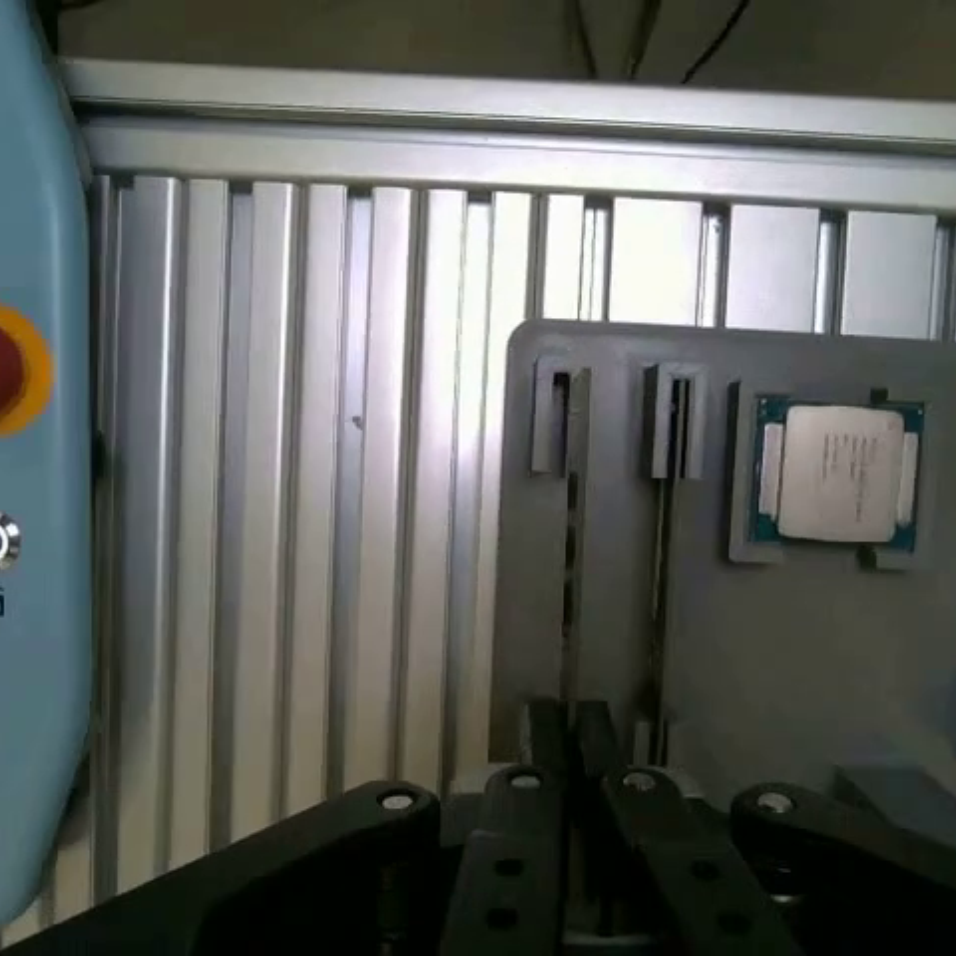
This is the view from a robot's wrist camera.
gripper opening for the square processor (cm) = 5.1
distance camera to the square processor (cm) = 24.2
